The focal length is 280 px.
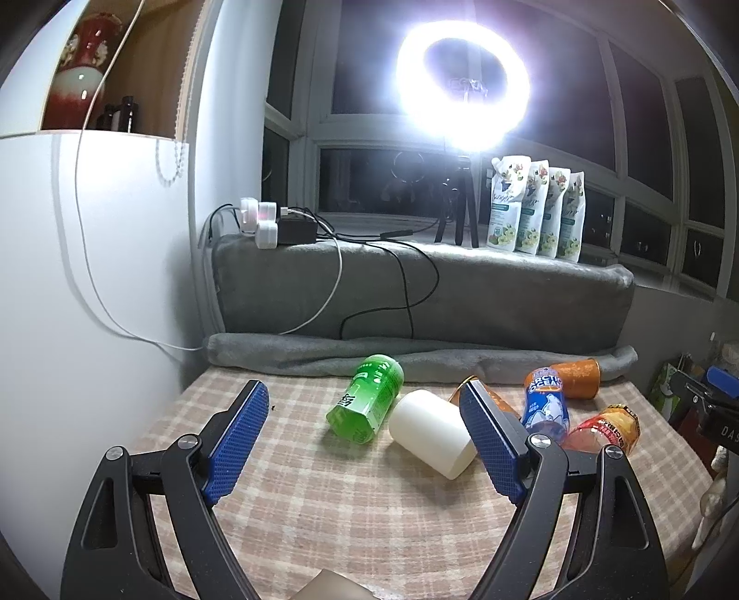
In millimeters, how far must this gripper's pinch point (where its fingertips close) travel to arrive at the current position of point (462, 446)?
166

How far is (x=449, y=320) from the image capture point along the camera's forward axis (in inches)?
17.34

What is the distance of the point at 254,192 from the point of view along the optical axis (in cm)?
64.5

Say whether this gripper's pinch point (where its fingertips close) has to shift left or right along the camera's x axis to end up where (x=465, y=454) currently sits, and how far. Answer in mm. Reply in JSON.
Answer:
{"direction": "right", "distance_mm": 101}

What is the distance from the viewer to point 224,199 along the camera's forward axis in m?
0.507

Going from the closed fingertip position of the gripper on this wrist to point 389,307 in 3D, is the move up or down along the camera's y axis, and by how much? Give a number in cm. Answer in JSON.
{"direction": "up", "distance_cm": 3.5}

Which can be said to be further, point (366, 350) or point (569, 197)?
point (569, 197)

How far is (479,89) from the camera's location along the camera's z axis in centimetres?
40.2

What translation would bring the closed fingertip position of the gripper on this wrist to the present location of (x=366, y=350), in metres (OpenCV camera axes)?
(0.004, 0.032, 0.307)

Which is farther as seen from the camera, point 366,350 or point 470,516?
point 366,350

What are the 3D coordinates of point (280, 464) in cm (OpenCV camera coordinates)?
(-9.2, 17.2, 26.8)

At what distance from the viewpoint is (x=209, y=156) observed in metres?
0.424

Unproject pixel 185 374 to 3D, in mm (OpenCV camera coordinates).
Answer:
(-325, 121, 434)

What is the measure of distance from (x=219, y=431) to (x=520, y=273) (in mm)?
453

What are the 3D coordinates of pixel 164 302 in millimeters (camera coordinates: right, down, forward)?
(-322, -8, 376)

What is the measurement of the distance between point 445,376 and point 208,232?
475 mm

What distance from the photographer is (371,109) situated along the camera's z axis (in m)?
0.949

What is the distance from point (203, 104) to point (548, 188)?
0.744 metres

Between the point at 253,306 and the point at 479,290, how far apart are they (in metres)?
0.371

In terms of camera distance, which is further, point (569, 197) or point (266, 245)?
point (569, 197)

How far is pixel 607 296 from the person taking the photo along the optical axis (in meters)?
0.398

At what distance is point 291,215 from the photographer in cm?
44.1

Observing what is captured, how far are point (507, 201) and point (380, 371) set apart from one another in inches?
18.15

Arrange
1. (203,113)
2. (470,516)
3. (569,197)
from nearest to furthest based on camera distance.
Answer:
(470,516)
(203,113)
(569,197)

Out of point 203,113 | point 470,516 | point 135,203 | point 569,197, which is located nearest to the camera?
point 470,516

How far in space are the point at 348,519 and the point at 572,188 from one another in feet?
2.523

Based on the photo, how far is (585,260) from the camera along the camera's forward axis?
1072 millimetres
